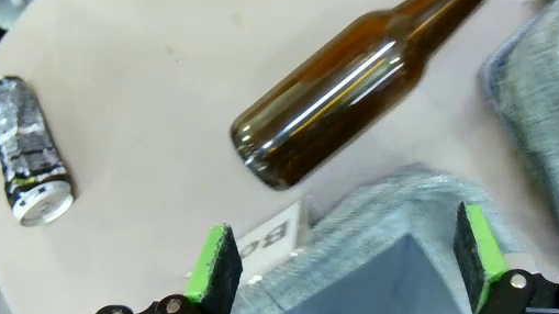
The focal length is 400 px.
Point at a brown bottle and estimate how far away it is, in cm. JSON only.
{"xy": [359, 75], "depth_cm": 20.9}
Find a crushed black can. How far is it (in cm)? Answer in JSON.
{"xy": [22, 149], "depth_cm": 28.4}
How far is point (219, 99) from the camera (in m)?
0.285
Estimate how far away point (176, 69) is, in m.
0.296
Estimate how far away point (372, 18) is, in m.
0.220
